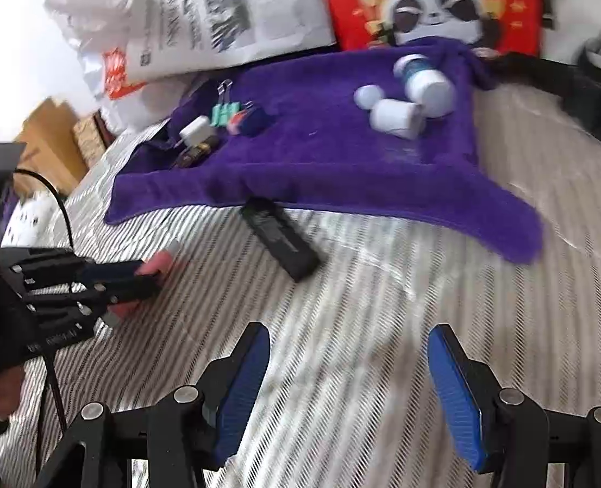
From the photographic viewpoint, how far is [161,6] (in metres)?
0.344

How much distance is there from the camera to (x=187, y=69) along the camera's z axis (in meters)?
0.363

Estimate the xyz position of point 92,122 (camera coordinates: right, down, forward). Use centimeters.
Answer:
(-56.9, -31.7, 72.5)

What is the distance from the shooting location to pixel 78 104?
742 millimetres

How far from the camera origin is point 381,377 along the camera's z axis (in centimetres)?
14.6

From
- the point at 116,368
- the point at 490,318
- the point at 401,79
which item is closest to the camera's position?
the point at 490,318

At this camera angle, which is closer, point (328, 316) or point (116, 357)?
point (328, 316)

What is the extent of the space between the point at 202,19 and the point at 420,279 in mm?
408

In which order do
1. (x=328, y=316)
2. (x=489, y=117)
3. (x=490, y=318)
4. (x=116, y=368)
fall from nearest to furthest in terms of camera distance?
(x=490, y=318)
(x=328, y=316)
(x=116, y=368)
(x=489, y=117)

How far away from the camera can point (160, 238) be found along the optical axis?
0.278 metres

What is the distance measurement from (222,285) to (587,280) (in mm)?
224

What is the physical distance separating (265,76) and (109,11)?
0.253m

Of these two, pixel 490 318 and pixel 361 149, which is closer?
pixel 490 318

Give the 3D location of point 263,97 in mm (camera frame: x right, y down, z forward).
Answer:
(-50, -179, 380)

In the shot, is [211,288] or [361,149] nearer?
[211,288]

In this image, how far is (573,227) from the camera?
151 millimetres

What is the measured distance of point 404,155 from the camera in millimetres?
231

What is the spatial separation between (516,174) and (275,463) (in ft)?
0.759

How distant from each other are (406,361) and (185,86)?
48.3 cm

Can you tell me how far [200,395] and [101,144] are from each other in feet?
3.026

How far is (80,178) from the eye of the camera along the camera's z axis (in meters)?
0.847

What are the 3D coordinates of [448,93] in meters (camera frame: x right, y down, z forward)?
(0.116, -0.123, 0.230)

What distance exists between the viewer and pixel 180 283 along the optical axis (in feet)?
0.770
